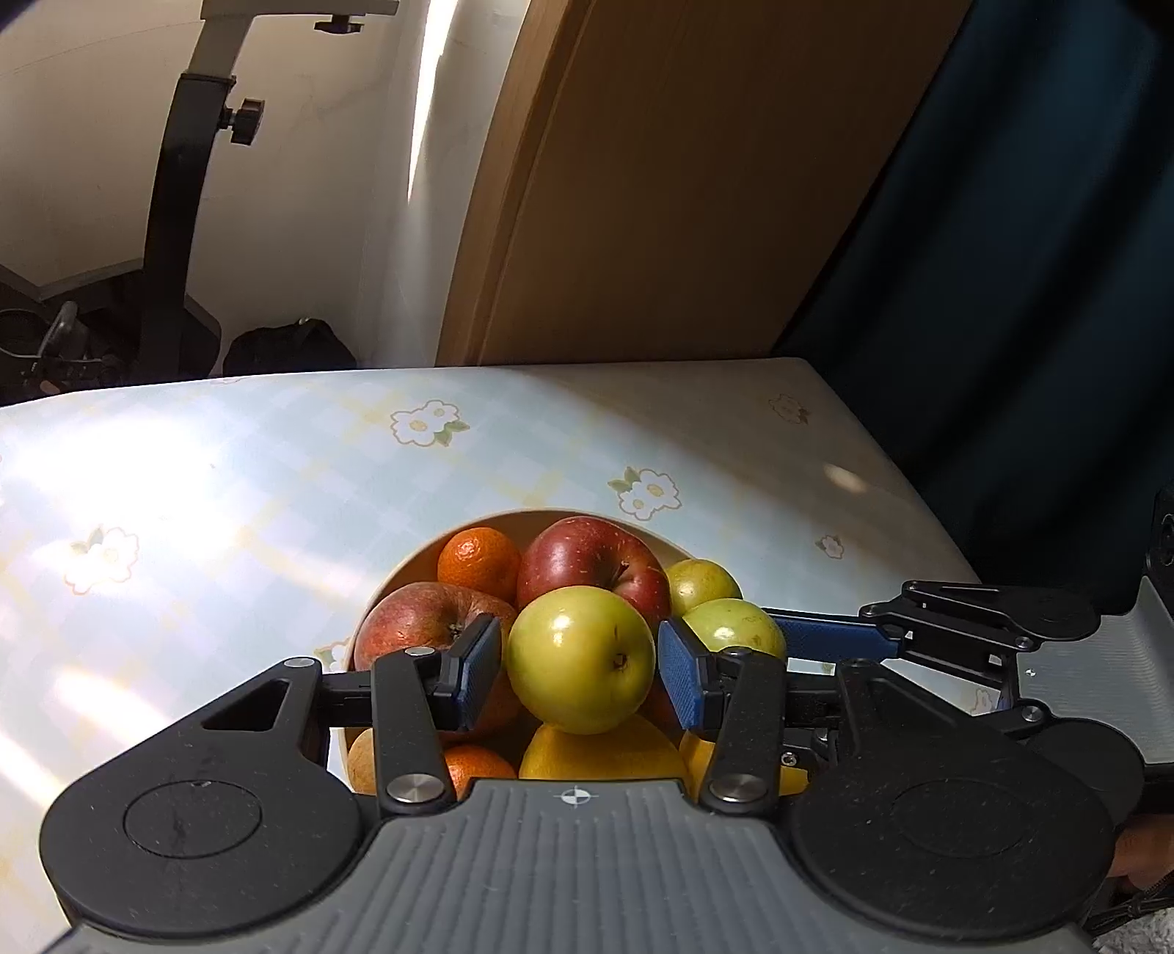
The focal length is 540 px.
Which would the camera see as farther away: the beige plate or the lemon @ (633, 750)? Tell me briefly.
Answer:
The beige plate is the more distant one.
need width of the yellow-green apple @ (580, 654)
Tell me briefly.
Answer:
Looks like 1.6 in.
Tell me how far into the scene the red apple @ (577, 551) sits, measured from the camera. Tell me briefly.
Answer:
About 7.6 in from the camera.
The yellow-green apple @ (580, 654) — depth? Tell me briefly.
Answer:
Estimated at 5.2 in.
